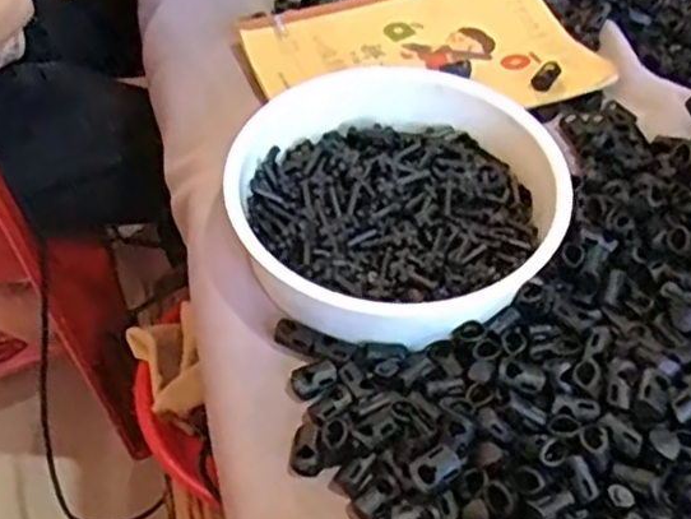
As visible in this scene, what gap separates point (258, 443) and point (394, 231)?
0.126 m

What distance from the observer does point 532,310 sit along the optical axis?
390 millimetres

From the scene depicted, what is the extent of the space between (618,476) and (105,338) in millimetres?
537

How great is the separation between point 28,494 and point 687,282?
782 millimetres

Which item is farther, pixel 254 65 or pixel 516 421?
pixel 254 65

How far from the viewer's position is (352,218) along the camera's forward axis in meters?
0.419

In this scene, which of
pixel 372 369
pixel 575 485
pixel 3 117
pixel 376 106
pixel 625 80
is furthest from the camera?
pixel 3 117

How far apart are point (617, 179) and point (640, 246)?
0.156 ft

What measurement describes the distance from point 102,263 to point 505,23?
39.9 centimetres

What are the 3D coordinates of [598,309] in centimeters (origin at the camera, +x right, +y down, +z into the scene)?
(11.9, 2.3, 39.0)

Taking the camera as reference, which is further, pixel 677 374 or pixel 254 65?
pixel 254 65

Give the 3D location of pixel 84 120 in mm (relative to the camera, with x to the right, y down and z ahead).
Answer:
(-220, -117, 696)

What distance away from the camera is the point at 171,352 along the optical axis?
0.611 metres

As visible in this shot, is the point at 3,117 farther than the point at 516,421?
Yes

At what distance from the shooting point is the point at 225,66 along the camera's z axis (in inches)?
21.00

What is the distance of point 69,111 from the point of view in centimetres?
69.4

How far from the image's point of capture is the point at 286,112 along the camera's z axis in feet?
1.447

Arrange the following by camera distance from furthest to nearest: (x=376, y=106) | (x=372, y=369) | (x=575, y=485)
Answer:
(x=376, y=106) → (x=372, y=369) → (x=575, y=485)

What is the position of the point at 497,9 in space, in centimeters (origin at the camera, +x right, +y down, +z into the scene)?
(10.5, -17.2, 57.0)

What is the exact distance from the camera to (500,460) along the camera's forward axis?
32.8 centimetres

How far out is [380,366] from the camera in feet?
1.220

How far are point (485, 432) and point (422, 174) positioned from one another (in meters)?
0.152

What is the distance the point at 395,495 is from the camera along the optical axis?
13.25 inches
